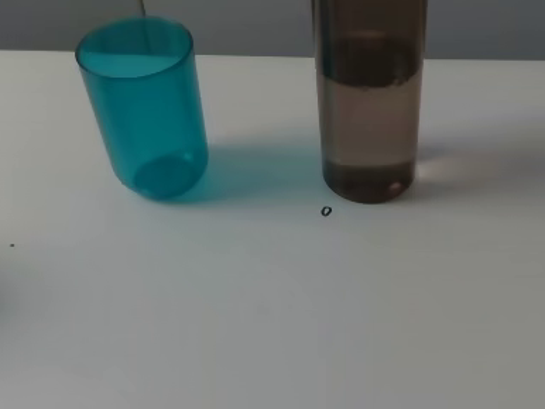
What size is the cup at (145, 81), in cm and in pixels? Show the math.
Actual size: about 10.9 cm
Edge pixels: (125, 20), (182, 192)
Apparent size = sqrt((182 - 125)^2 + (192 - 20)^2) = 181 px
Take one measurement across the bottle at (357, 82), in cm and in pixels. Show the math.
Actual size: about 5.9 cm
Edge pixels: (318, 82), (421, 82)
Apparent size = 421 - 318 = 103 px
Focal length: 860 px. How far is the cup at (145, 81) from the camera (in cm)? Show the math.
Depth = focal length * actual size / apparent size = 860 * 10.9 / 181 = 51.8 cm
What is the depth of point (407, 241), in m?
0.520
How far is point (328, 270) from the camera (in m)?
0.506
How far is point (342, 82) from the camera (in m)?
0.484
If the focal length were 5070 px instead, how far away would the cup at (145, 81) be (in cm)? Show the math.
Depth = focal length * actual size / apparent size = 5070 * 10.9 / 181 = 305.3 cm
